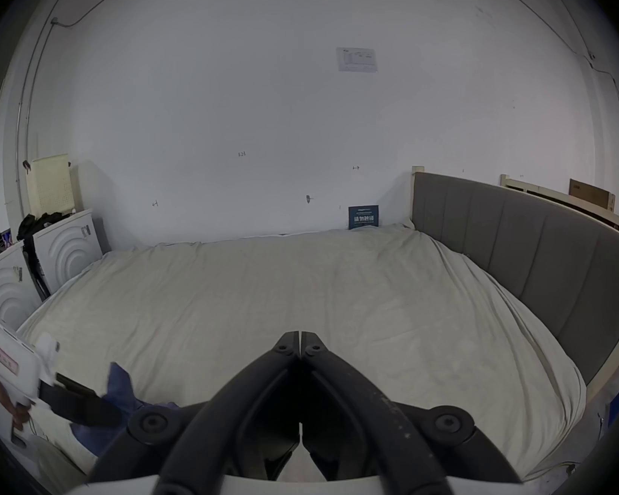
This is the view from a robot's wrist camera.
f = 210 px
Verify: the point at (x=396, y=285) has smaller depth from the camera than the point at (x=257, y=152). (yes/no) yes
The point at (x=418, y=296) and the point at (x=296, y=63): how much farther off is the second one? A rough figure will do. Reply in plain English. 322 mm, approximately.
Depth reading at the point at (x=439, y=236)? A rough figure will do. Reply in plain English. Estimated at 803 mm.
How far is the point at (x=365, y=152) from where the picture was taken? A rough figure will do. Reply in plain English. It's about 1057 mm away.
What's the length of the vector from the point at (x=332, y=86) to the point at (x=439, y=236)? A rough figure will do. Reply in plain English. Looks like 923 mm.
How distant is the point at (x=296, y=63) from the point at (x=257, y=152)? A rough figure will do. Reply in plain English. ~548 mm
